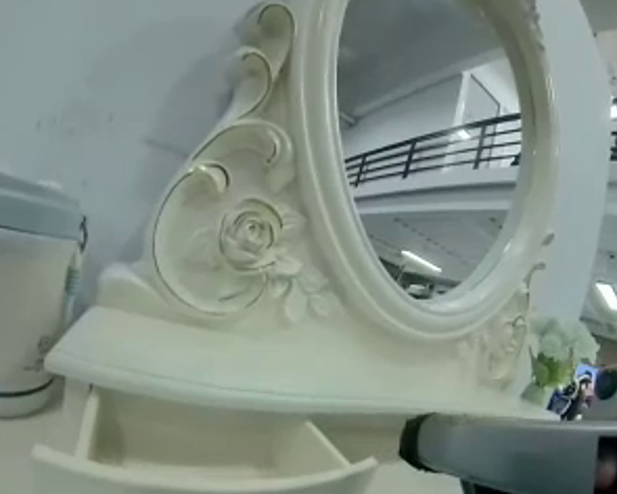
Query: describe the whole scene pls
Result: A cream vanity with an oval mirror and carved floral trim stands against a pale wall, with a drawer pulled open at the front. The mirror reflects an upper level with a dark railing and ceiling lights. There's a pale container on the left, pale flowers on the right, and a grey gripper part reaching in from the lower right.
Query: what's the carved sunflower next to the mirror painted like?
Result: It's a carved rose, painted cream.
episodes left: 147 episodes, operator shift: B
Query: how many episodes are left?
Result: 147 episodes
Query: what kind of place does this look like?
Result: Large indoor space with an upper level
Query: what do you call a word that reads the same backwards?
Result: A palindrome
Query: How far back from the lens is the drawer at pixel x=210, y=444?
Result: 169 millimetres
